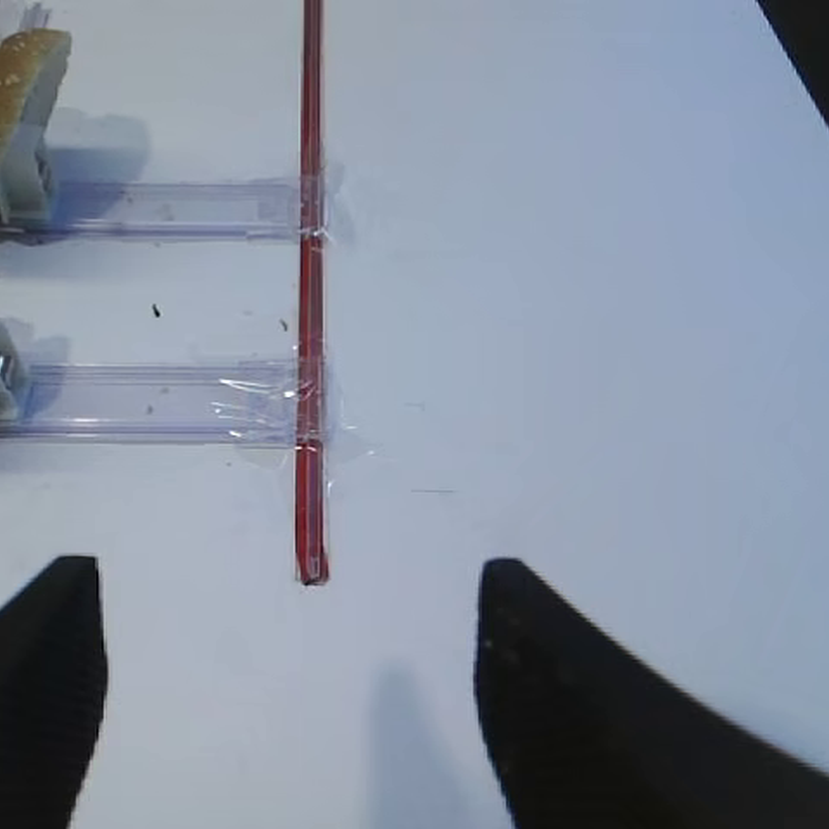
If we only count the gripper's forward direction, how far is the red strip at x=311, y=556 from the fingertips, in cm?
16.3

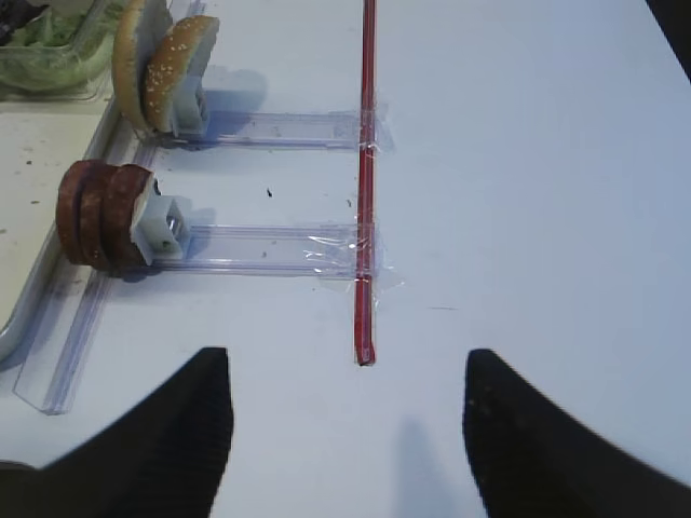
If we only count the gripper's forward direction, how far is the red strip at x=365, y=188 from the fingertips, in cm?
26.7

